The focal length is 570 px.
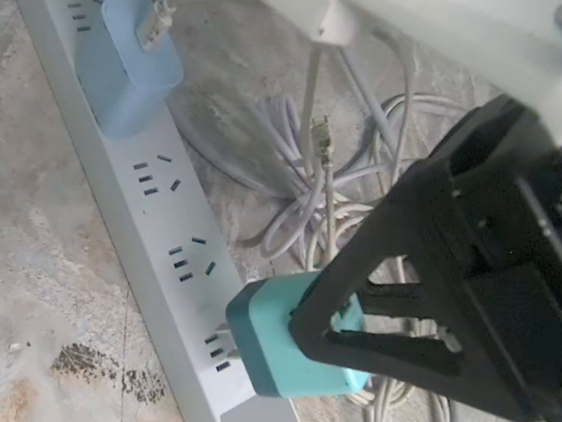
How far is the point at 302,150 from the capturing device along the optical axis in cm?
37.5

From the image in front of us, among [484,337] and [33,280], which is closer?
[484,337]

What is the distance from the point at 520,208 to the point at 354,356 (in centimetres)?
8.8

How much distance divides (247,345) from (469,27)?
13.4 cm

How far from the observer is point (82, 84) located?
262 millimetres

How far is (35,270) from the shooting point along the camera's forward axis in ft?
0.816

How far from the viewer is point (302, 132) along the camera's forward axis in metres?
0.380

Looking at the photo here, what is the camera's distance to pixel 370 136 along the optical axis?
418mm

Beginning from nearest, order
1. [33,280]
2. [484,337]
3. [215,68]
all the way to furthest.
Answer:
[484,337] < [33,280] < [215,68]

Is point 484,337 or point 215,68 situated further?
point 215,68

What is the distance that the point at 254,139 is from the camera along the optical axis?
35.6cm

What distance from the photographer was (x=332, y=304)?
0.194 meters

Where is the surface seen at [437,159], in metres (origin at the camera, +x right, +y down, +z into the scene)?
(0.035, -0.011, 0.147)

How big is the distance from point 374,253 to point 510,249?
48 millimetres

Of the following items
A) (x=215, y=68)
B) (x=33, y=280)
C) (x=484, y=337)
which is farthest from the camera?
(x=215, y=68)

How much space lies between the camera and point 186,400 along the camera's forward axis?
0.855ft

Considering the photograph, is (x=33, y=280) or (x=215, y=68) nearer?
(x=33, y=280)

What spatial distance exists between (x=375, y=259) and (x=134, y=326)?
14.2 centimetres

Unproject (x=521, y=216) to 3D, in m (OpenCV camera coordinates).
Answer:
(0.046, 0.002, 0.125)

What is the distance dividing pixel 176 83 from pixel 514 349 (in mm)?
167

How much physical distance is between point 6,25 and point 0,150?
0.069m

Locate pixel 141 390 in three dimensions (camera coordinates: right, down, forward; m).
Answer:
(-0.068, 0.081, 0.260)

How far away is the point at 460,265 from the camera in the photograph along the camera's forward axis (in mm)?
140
